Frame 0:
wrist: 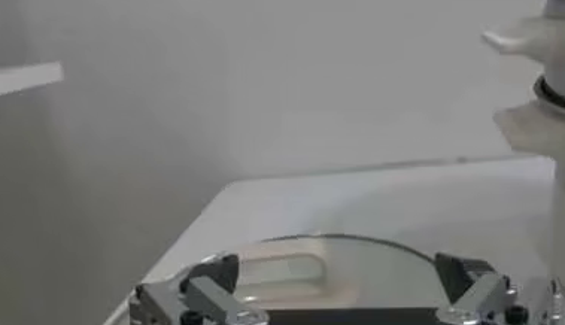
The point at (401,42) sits 60.6 centimeters from the camera.
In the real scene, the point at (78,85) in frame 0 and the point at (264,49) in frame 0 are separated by 28.2 centimeters, point to point.
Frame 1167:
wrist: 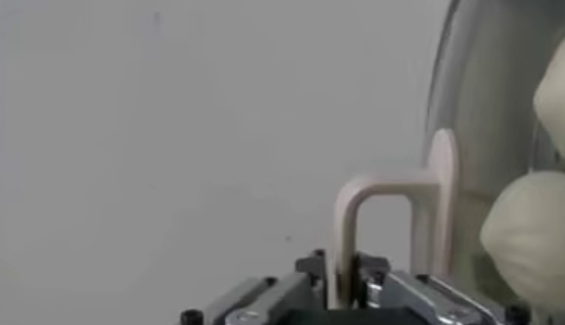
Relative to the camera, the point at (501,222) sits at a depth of 26.4 centimeters.
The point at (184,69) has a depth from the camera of 48.7 centimeters.
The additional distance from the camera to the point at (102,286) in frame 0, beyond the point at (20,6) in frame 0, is 14.3 centimeters.
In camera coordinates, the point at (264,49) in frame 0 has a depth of 64.5 centimeters.
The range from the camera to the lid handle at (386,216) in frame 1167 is 50.1 centimeters.
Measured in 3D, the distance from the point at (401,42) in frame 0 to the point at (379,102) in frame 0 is 8.2 centimeters.
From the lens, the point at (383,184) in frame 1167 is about 23.0 centimeters away.
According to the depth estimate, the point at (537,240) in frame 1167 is 24.4 centimeters from the camera.
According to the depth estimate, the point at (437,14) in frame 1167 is 46.7 centimeters from the camera.
